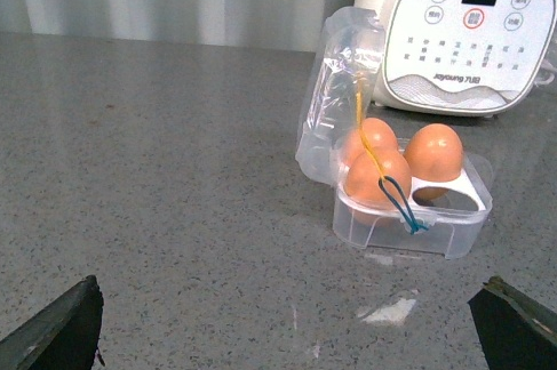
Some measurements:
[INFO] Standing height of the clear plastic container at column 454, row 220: 0.036 meters
